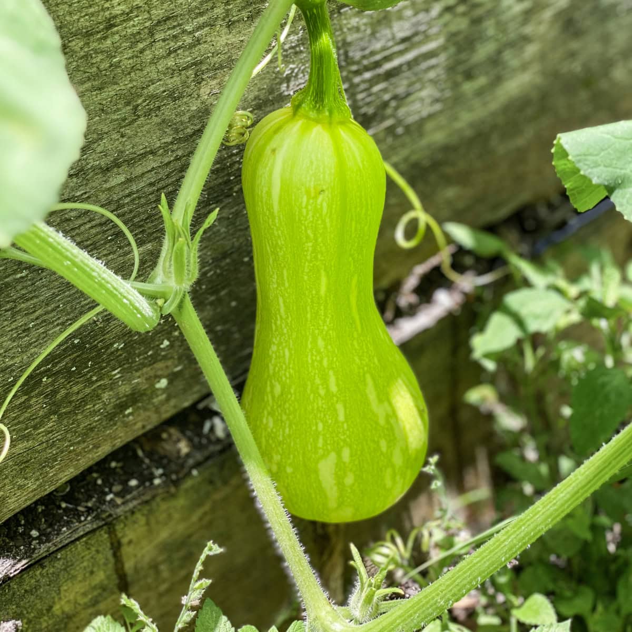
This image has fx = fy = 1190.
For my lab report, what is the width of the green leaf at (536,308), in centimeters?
2.6
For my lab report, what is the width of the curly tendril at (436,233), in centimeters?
2.4
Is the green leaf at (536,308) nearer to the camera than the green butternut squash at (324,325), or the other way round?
green butternut squash
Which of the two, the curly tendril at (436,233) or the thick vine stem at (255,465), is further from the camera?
curly tendril
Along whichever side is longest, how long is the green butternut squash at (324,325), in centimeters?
19.5
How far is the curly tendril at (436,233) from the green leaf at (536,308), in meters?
0.092
